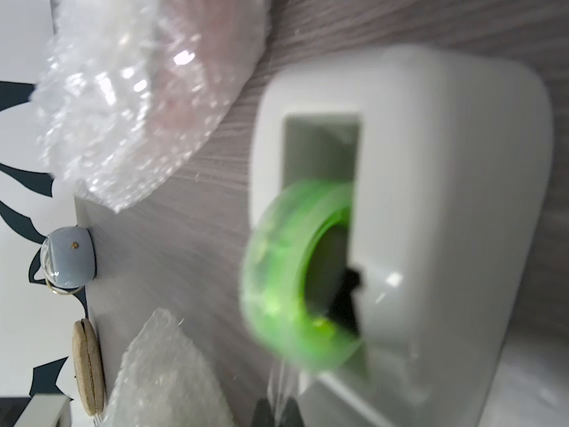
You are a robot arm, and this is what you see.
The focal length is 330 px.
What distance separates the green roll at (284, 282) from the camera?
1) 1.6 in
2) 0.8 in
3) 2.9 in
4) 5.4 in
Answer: 3
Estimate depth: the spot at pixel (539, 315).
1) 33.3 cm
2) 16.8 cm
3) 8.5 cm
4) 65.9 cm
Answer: 3
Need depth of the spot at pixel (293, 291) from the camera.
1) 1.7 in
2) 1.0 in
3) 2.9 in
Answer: 3
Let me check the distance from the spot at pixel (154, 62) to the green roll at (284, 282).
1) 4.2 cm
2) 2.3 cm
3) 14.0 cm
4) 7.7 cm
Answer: 4
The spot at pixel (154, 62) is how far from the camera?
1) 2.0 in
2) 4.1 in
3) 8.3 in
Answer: 2
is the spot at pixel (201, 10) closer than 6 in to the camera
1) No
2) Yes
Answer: 2
